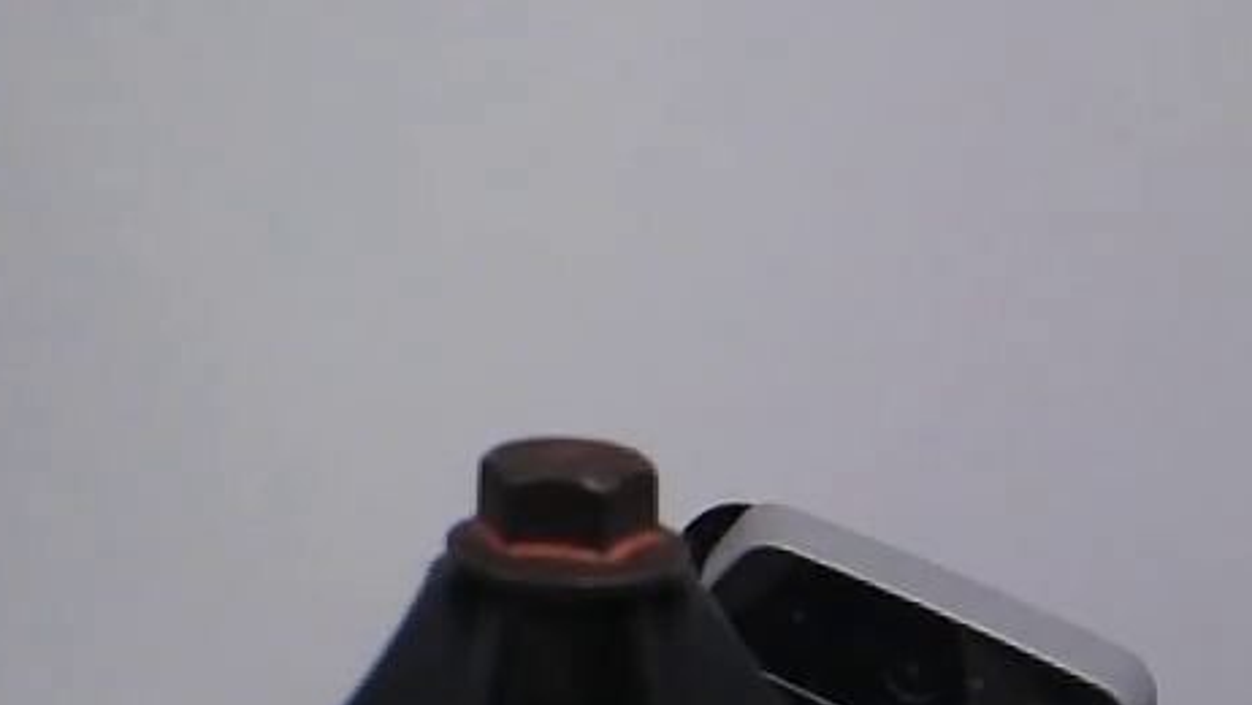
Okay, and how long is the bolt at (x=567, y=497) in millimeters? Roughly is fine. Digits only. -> 15
